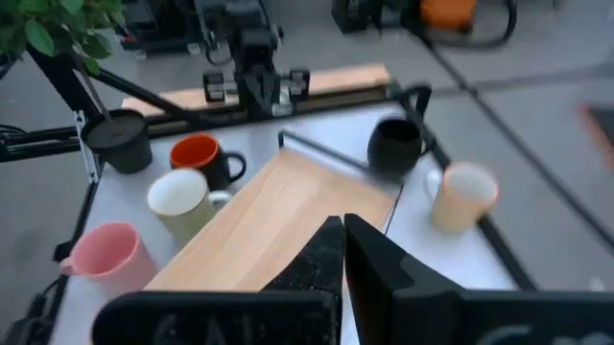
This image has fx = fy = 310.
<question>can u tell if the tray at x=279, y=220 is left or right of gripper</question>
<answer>left</answer>
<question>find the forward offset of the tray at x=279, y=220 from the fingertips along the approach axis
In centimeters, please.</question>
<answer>approx. 27.0 centimeters</answer>
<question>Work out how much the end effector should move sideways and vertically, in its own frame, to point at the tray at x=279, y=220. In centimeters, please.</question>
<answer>left by 4.9 centimeters; down by 14.7 centimeters</answer>
